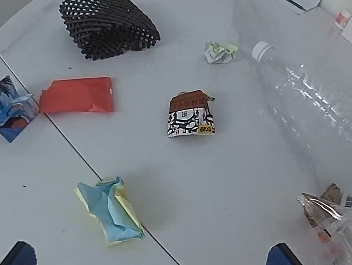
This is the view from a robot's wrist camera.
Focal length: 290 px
When you look at this picture and think about how far things are from the camera, which would you say is nearer, the crumpled blue-and-yellow paper at pixel 112,212 or the red packet at pixel 80,95? the crumpled blue-and-yellow paper
Could you tell me whether the brown-and-white snack wrapper at pixel 191,114 would fit into a gap 4 inches wide? yep
Distance of the small green paper wad at pixel 220,52 from the lens? In inches, please. 14.3 inches
